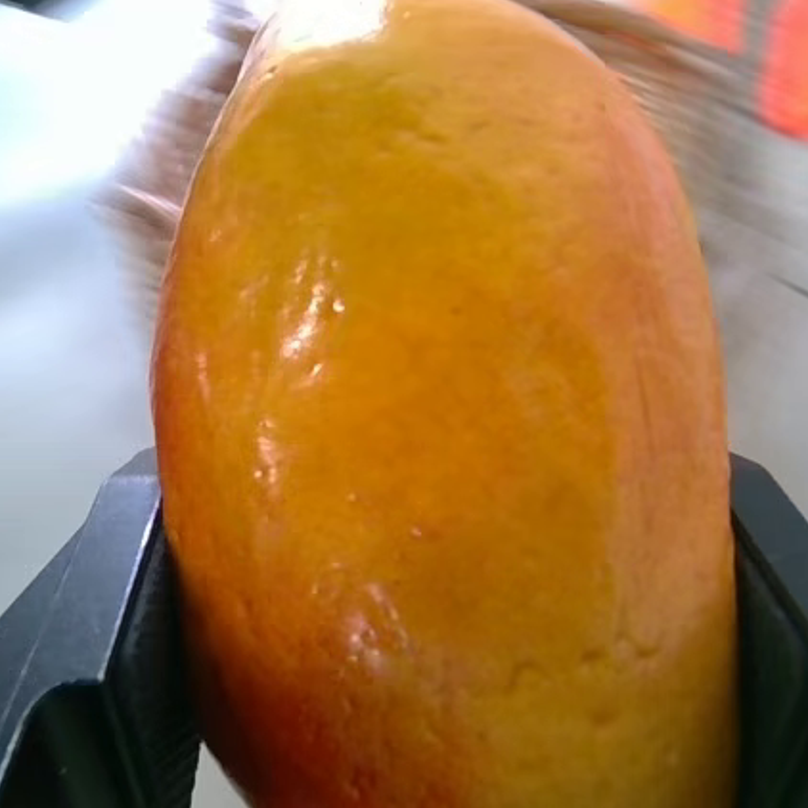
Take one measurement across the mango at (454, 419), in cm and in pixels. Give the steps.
Actual size ≈ 5.0 cm
Edges: (156, 419), (726, 419)
Size in the image = 726 - 156 = 570 px
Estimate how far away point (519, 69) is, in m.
0.07
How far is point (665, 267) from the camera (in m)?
0.06
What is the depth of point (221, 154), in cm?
6.8
